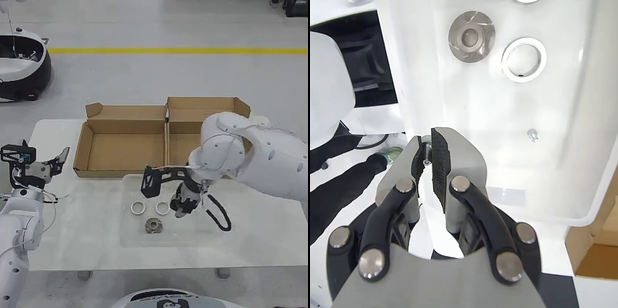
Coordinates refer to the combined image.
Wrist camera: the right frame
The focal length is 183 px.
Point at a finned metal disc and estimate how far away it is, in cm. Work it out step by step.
Position in the image: (472, 41)
Edges: (448, 37), (494, 37)
Size in pixels = 494 − 448 = 46 px
Actual size ≈ 5.5 cm
Depth = focal length × actual size ÷ size in pixels = 183 × 5.5 ÷ 46 = 21.9 cm
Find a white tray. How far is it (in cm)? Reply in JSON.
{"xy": [569, 98], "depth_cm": 22.1}
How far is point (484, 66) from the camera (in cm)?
23.3
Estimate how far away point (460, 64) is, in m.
0.240
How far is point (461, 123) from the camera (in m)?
0.282
